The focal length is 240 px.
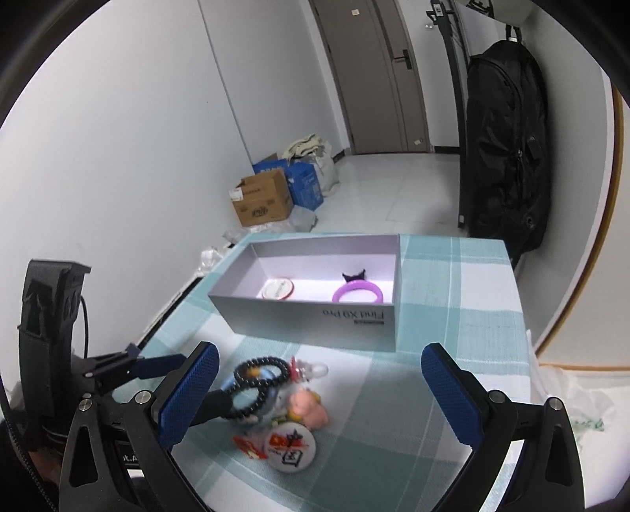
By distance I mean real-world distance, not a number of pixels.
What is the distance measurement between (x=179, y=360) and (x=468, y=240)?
1.206 feet

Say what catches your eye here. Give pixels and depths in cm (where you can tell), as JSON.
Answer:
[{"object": "round badge", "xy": [290, 447], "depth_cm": 14.6}, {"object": "plastic bag", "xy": [571, 398]}, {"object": "black bag", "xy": [506, 150], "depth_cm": 26.7}]

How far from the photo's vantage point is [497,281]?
219mm

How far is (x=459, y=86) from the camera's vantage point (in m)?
0.561

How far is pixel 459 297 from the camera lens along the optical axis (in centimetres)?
22.3

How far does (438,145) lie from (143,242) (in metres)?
2.440

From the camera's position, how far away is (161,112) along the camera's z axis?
0.723 metres

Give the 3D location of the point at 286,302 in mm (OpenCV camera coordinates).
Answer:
(-27, 23, 192)

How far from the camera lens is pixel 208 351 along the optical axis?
0.309 feet

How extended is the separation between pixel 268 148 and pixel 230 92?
1.544 feet

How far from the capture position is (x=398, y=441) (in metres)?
0.138

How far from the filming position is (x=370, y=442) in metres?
0.143

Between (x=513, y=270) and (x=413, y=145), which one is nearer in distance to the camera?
(x=513, y=270)

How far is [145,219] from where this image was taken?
0.808 m

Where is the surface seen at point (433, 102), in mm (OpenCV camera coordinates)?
(1027, -1565, 1632)

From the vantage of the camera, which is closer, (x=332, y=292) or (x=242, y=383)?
(x=242, y=383)

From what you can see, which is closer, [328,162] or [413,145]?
[328,162]

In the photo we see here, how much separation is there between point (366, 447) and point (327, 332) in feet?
0.336
